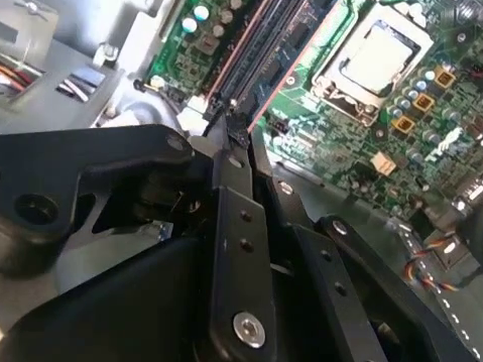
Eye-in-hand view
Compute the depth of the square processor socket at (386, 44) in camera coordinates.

240 millimetres

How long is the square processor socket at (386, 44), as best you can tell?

67 millimetres

